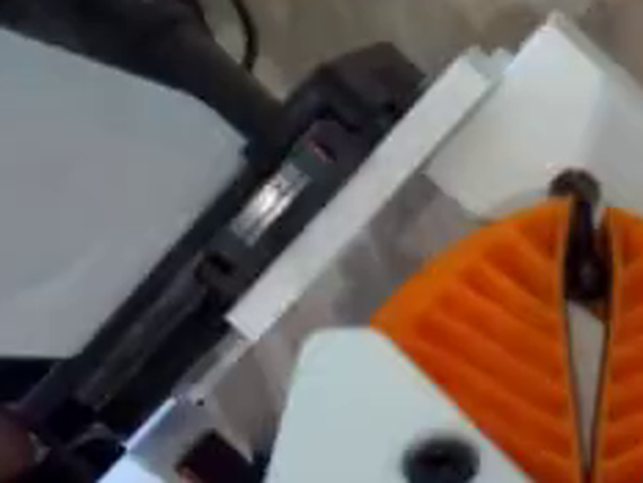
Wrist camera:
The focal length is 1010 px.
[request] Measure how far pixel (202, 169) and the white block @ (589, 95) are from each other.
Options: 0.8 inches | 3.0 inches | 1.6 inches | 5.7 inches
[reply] 3.0 inches
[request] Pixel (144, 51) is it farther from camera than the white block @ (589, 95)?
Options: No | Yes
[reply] Yes
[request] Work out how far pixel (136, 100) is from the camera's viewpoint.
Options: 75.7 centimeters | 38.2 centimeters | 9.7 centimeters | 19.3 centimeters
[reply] 19.3 centimeters
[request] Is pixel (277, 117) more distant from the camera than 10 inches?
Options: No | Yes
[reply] No
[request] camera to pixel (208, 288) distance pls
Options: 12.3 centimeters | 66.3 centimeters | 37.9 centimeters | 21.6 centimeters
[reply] 21.6 centimeters
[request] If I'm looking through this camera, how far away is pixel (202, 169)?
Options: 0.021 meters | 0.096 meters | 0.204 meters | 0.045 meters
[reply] 0.204 meters
